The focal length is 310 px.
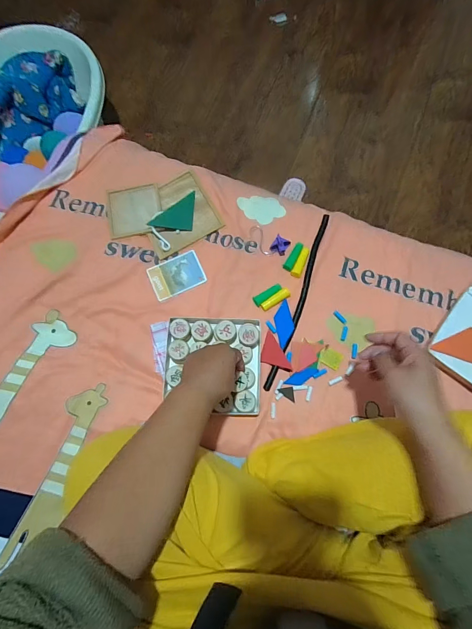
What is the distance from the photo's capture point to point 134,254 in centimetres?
60.6

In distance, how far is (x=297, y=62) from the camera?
130.2 centimetres

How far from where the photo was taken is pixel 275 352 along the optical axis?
0.55 m

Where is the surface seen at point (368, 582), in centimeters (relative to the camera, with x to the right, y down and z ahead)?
(15.9, 32.1, 37.2)

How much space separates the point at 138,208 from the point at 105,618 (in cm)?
59.5

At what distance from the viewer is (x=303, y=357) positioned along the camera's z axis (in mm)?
547

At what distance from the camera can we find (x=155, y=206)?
0.63 meters

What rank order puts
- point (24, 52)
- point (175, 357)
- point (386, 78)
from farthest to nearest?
point (386, 78) > point (24, 52) > point (175, 357)

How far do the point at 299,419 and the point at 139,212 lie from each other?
0.50 meters

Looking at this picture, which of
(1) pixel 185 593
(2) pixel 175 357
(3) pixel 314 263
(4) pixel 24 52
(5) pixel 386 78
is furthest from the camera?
(5) pixel 386 78

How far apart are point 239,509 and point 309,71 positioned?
5.337 feet

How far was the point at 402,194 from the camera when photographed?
1136 mm

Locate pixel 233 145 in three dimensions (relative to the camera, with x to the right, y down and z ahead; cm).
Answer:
(-1.1, -66.1, 121.8)

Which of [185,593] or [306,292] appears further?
[306,292]

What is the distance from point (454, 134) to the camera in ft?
3.96

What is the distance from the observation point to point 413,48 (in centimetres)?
130.7

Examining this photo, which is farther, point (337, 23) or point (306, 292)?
point (337, 23)

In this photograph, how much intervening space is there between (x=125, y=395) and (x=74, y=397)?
0.284ft

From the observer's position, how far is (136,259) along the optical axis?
602 millimetres

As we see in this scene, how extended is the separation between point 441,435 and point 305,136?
3.996 feet

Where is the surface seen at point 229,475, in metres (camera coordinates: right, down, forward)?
(-0.008, 0.198, 0.382)

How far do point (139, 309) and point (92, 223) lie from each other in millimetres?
200

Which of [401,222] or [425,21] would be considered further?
[425,21]
